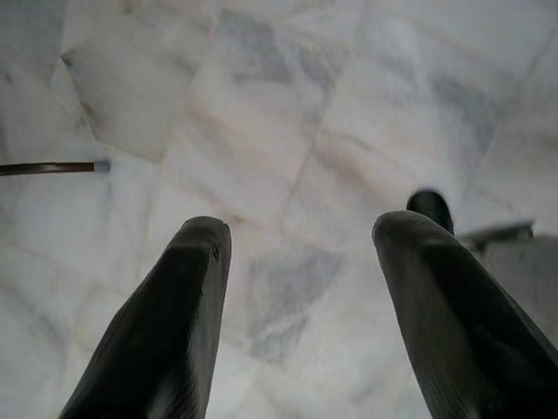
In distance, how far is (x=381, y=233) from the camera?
10.4 centimetres

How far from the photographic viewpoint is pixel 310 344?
66.6 cm

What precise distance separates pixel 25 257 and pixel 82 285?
0.549ft

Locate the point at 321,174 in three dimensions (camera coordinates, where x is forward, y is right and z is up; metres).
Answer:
(0.649, 0.074, 0.060)

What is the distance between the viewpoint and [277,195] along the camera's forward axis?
0.666 metres

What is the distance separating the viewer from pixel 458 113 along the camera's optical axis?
1.969ft

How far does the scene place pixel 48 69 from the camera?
83.3cm

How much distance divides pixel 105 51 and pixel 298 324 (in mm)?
709

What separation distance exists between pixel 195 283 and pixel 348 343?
2.123 feet

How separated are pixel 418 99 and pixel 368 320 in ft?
1.310

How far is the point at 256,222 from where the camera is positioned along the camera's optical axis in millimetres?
676

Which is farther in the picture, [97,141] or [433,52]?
[97,141]

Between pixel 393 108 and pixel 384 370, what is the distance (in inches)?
18.48

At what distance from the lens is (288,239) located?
0.665 metres

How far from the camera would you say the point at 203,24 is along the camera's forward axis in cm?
68.7

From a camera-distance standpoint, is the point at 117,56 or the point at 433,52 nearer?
the point at 433,52

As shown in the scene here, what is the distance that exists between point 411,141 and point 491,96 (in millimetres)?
145

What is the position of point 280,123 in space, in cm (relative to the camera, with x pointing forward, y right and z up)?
(66.0, 0.0, 15.4)

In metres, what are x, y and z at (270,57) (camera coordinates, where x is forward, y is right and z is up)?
(0.659, -0.018, 0.277)

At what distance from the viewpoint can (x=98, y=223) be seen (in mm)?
777
